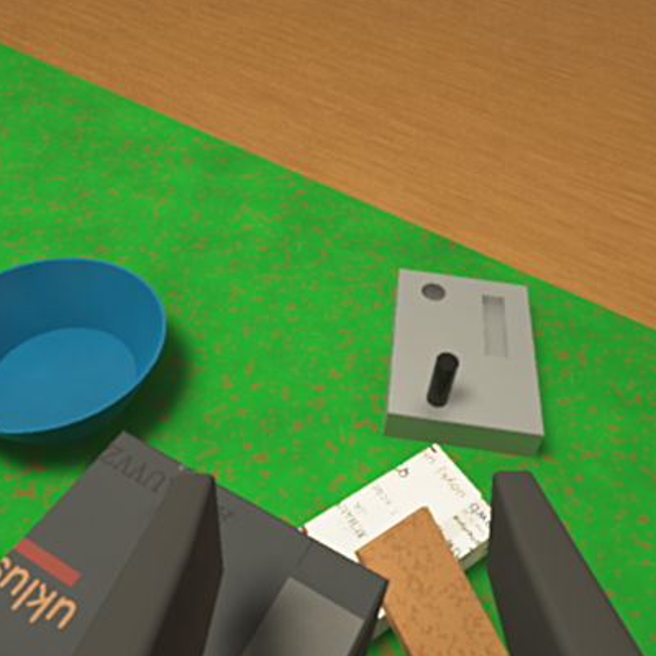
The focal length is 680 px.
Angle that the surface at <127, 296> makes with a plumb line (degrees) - 25 degrees
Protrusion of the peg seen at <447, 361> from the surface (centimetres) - 3 cm
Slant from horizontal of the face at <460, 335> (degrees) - 0 degrees
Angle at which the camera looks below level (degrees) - 48 degrees
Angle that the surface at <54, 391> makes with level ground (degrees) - 0 degrees
